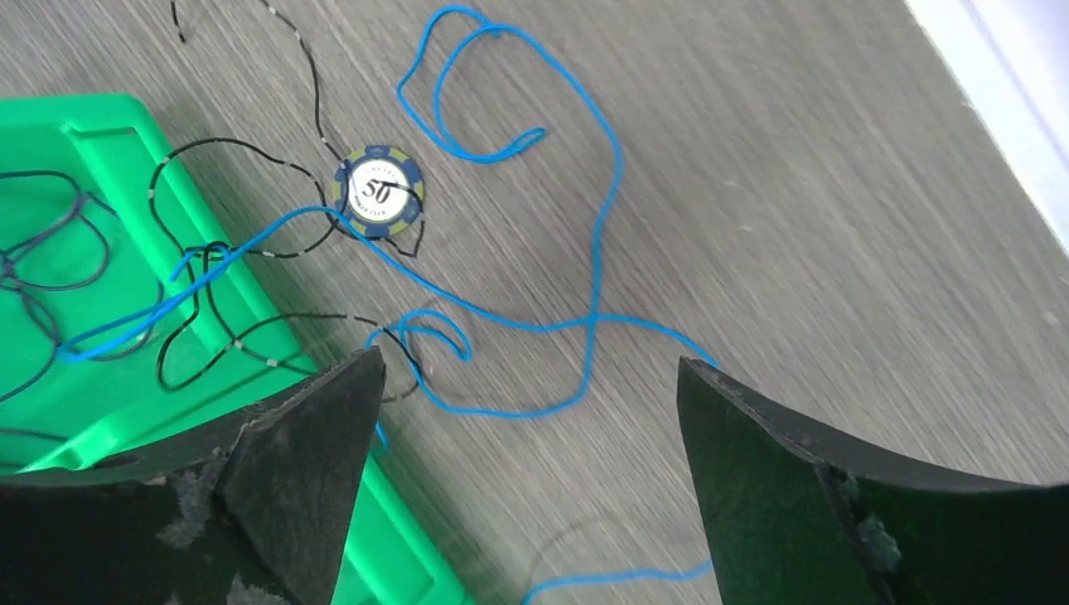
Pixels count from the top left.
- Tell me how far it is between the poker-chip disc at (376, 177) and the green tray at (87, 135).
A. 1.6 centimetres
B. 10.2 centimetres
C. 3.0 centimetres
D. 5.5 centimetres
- B
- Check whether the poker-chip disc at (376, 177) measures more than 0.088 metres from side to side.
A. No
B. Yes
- A
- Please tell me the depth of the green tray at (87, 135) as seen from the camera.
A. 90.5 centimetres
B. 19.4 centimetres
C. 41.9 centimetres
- B
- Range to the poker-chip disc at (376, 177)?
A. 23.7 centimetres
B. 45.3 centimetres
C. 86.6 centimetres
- A
